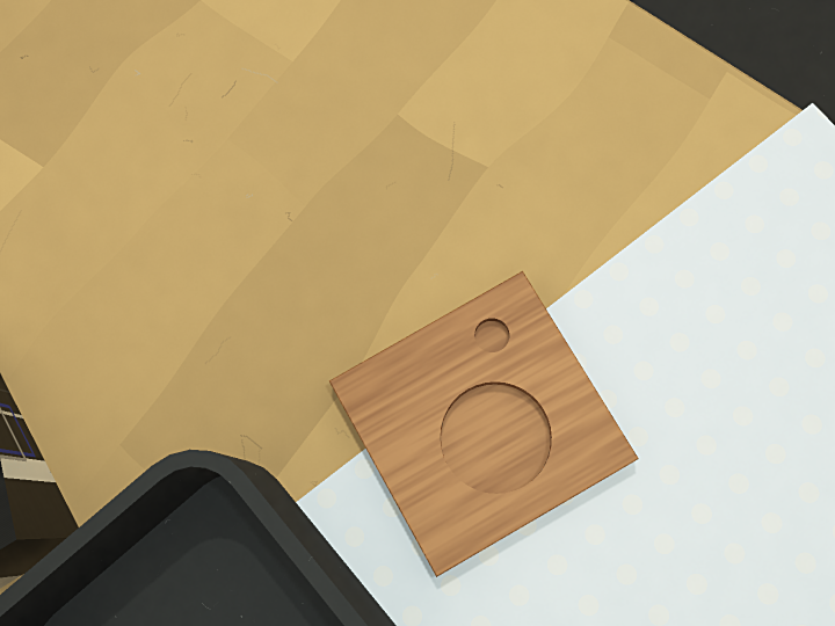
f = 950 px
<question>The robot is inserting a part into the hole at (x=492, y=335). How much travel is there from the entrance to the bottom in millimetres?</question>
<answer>5</answer>
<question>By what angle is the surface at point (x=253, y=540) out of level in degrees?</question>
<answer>0</answer>
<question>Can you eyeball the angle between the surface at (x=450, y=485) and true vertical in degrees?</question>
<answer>90</answer>
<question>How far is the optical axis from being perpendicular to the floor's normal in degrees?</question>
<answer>77</answer>
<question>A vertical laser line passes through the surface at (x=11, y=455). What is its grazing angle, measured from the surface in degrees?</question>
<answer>0</answer>
